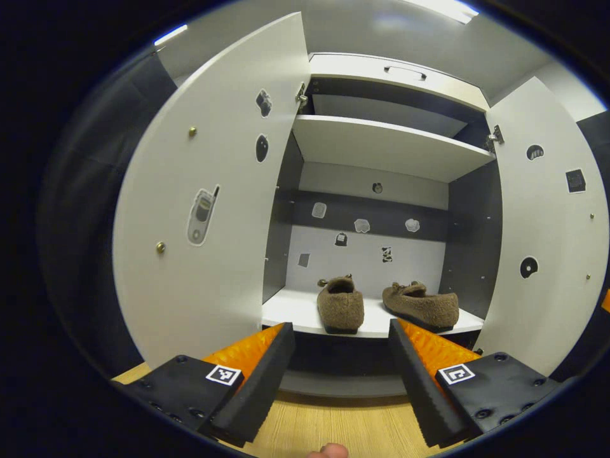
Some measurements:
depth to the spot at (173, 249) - 134 mm
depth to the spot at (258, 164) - 261 mm
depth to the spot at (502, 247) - 258 mm
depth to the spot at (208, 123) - 139 mm
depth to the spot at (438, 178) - 511 mm
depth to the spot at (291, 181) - 506 mm
